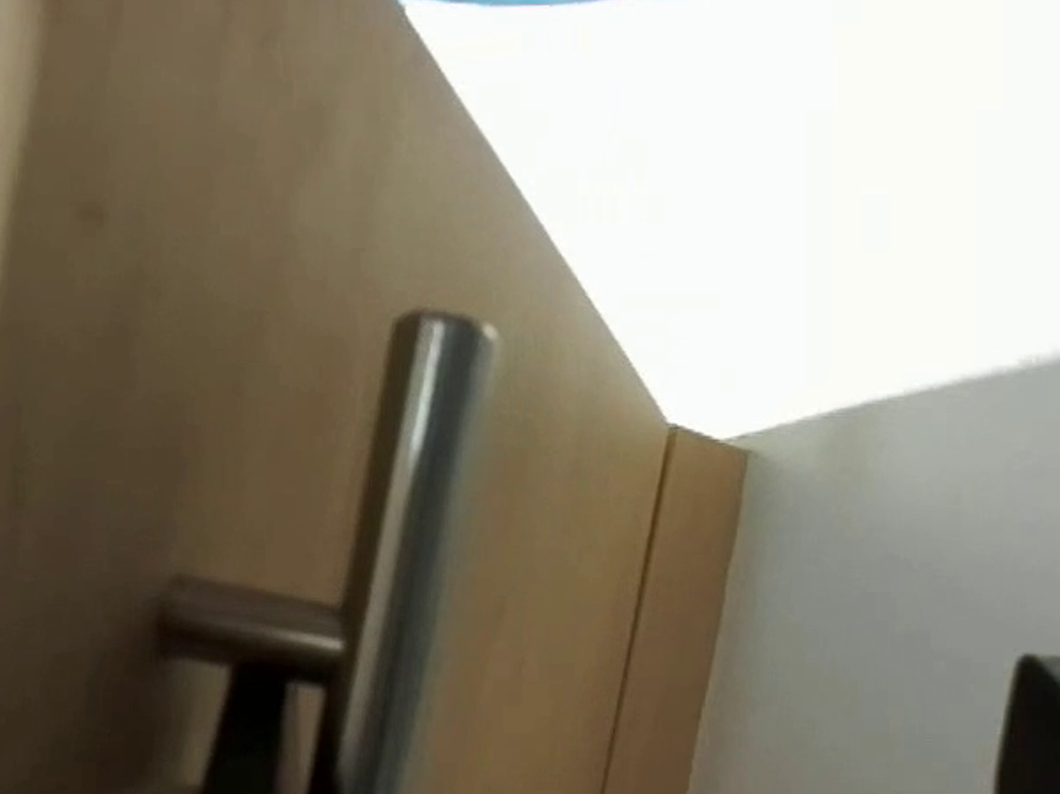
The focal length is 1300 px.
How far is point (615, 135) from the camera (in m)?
0.628
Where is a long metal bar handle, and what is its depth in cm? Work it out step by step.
Pixel: (444, 344)
Edge pixels: (347, 591), (441, 608)
Size in pixels = sqrt((441 - 347)^2 + (608 - 591)^2) = 96 px
True size ≈ 1.1 cm
Distance from the camera = focal length * true size / size in pixels = 1300 * 1.1 / 96 = 14.9 cm
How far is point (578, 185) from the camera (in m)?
0.641
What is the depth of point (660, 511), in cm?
49.8
